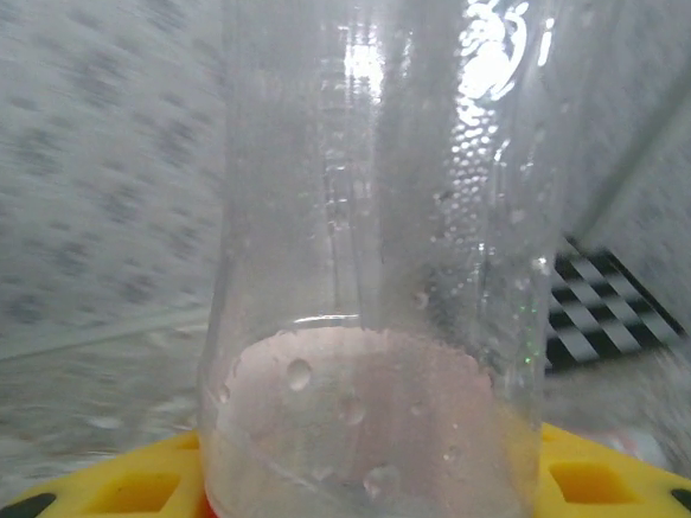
Input: how far away is pixel <629, 491> from the camera in this shot
Answer in metres. Answer in JSON.
Output: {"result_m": 0.059}
Input: how far away is pixel <127, 405> from the camera in this shot
Answer in metres. Answer in JSON.
Output: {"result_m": 0.492}
Input: how far away is pixel <251, 115> from the camera in this shot
Answer in metres. Answer in JSON.
Output: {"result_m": 0.442}
Input: how far away is pixel <210, 206> from the camera in this shot
Answer in metres. Answer in JSON.
Output: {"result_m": 0.520}
Input: how far away is pixel <61, 245> from the camera in this shot
Answer in metres. Answer in JSON.
Output: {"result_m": 0.478}
Input: how far away is pixel <625, 475> from the camera in this shot
Answer in metres. Answer in JSON.
Output: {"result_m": 0.063}
Input: How far is it from pixel <629, 491> over to pixel <61, 245>? Answer in metres. Answer in JSON.
Output: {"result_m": 0.535}
